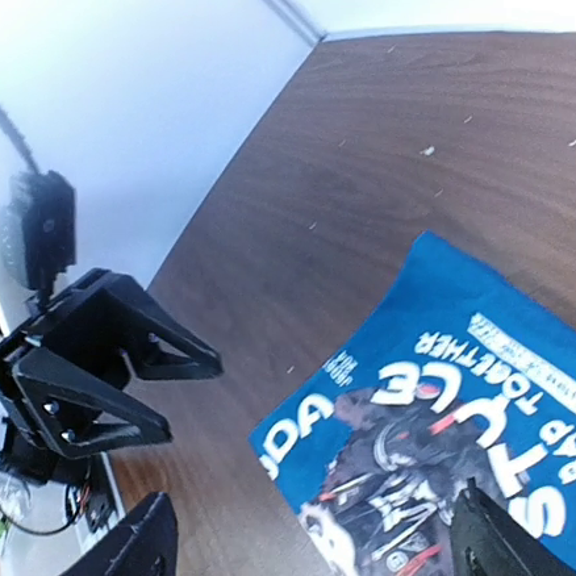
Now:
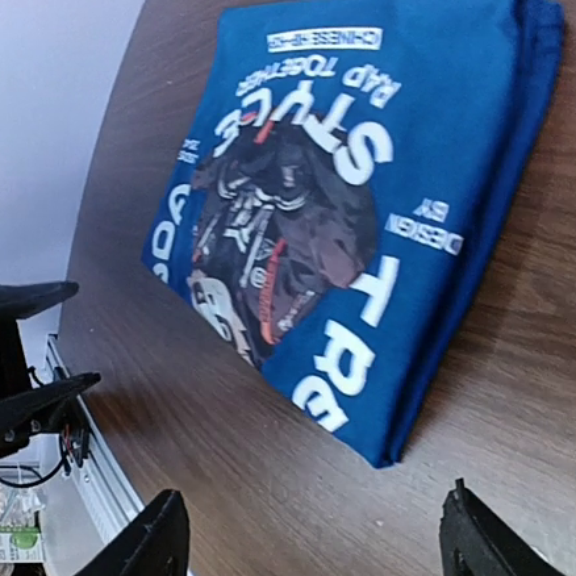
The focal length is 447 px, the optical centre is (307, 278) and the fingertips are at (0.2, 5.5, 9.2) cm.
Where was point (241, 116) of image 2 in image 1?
[419, 382]
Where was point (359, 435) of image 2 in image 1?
out of view
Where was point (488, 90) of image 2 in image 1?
out of view
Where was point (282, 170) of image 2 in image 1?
[454, 481]
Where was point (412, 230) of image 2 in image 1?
out of view
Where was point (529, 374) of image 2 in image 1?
out of view
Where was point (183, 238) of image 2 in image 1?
[309, 458]
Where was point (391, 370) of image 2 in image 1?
out of view
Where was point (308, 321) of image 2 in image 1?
out of view
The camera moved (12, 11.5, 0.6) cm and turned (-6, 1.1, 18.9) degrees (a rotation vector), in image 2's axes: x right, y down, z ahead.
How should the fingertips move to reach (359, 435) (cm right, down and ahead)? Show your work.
Same point in image 1: out of view, so can't triangulate
Depth by eye ≈ 18.1 cm
Right of the camera ≈ 2.2 cm
Down from the camera ≈ 6.7 cm
Offset = (right, down, depth) - fingertips = (2.2, 6.7, 18.1) - (0.2, 5.5, 9.2) = (2.0, 1.2, 8.9) cm
Would closing now pinch that exact spot? no
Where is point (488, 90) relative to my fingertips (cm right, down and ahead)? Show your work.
Same point in image 1: out of view, so can't triangulate
Depth by eye ≈ 14.9 cm
Right of the camera ≈ 6.8 cm
Down from the camera ≈ -7.1 cm
Offset = (right, down, depth) - fingertips = (6.8, -7.1, 14.9) - (0.2, 5.5, 9.2) = (6.6, -12.6, 5.7) cm
Would closing now pinch that exact spot? no
